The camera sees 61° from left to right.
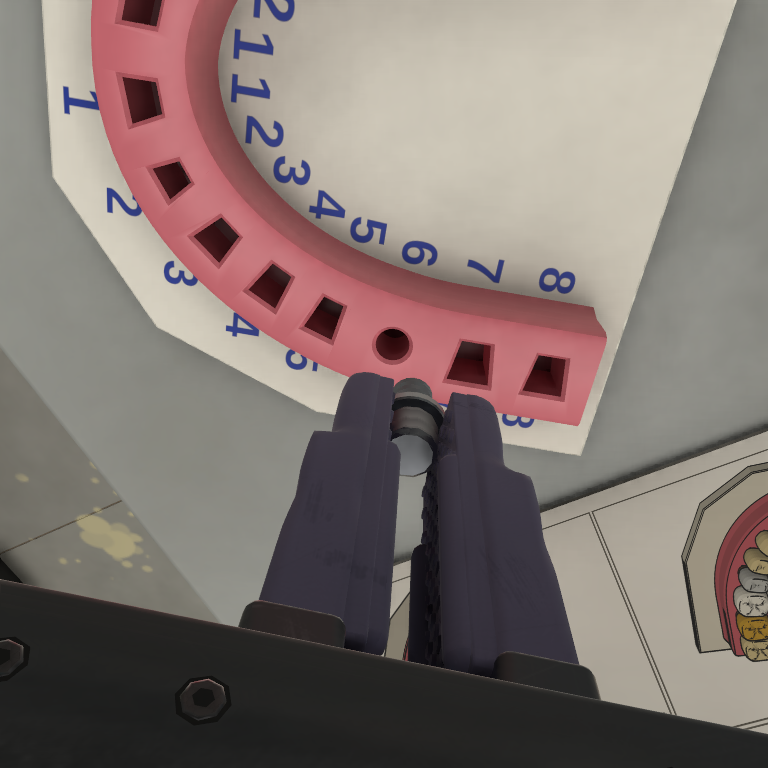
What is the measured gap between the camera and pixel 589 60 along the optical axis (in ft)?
0.663

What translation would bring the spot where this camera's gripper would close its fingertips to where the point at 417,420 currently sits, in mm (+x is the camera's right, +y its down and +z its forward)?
(1, -4, -7)

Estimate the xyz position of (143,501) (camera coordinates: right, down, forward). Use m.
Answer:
(-0.110, 0.054, 0.300)

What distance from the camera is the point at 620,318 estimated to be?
0.237 m

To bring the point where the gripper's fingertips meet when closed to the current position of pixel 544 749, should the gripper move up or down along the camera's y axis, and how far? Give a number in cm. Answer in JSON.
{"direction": "down", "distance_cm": 2.1}

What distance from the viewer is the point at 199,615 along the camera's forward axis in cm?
155.6

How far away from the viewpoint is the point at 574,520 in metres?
0.275

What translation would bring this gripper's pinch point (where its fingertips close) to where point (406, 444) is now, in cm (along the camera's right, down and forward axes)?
(-0.1, 0.1, -1.0)

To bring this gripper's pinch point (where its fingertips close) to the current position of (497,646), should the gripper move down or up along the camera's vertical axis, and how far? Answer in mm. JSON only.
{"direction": "down", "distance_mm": 21}

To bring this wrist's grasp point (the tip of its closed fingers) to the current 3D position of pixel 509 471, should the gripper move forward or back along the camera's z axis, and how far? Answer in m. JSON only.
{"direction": "back", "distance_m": 0.033}

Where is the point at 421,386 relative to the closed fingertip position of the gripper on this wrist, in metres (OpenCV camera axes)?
(0.004, -0.012, 0.013)

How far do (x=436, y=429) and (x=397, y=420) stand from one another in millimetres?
10

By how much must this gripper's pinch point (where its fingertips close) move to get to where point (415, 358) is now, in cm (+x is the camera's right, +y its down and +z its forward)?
(0.5, -2.1, 6.9)

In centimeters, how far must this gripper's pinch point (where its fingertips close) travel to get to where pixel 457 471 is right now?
3.6

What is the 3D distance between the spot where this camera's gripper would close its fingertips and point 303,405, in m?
0.127

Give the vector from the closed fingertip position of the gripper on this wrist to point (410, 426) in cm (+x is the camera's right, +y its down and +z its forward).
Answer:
(0.0, -0.3, -1.0)

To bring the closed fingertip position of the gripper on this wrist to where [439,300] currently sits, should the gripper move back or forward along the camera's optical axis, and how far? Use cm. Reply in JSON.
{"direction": "forward", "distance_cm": 6.6}

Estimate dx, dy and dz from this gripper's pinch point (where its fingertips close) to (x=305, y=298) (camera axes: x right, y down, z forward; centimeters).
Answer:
(-3.2, -4.0, 6.2)

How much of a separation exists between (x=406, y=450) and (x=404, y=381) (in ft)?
0.094
